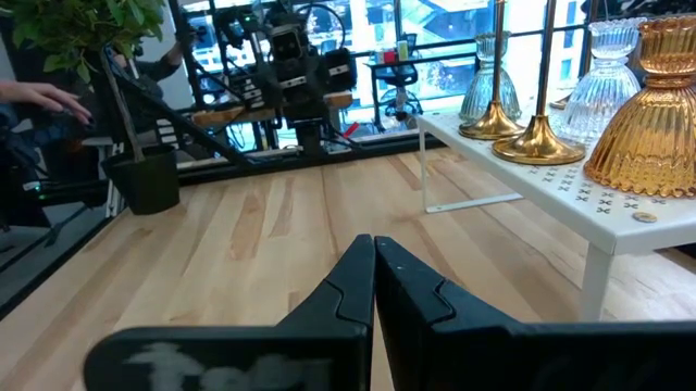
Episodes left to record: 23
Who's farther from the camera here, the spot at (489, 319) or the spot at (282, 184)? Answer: Farther: the spot at (282, 184)
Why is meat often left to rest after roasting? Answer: Resting helps the meat keep more of its juices when it is cut.
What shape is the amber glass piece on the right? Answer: It is bell-shaped, flaring out wide toward the bottom with a ribbed surface.
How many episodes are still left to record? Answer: 23 episodes
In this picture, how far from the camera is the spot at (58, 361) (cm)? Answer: 31.4 cm from the camera.
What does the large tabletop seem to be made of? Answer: Light-coloured wood
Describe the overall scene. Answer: A black gripper reaches over a wide tabletop, with a potted plant on the left and a white raised shelf on the right holding glass pieces and gold-coloured stands. Behind the table there is black mechanical equipment in front of large, bright windows. Part of a person's hand is visible at the left edge.
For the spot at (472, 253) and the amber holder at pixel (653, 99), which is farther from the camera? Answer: Looks like the spot at (472, 253).
